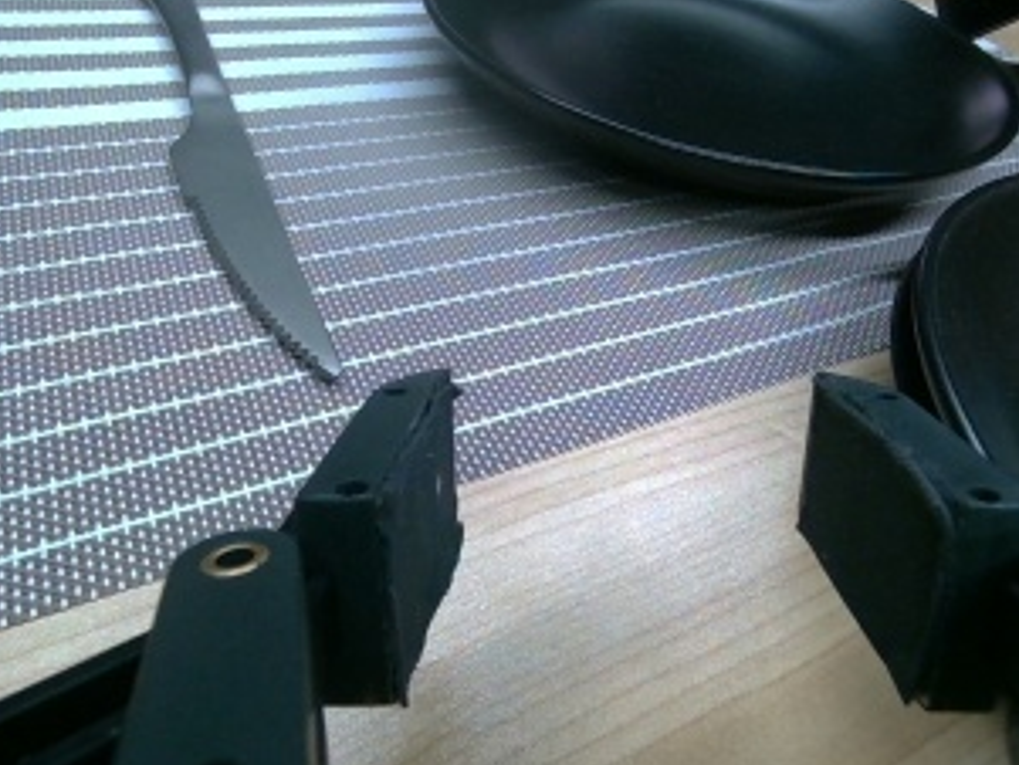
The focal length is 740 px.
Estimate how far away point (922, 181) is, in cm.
20.2
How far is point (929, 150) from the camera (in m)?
0.232
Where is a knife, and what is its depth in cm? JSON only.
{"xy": [242, 198], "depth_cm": 18.8}
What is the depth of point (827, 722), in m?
0.120
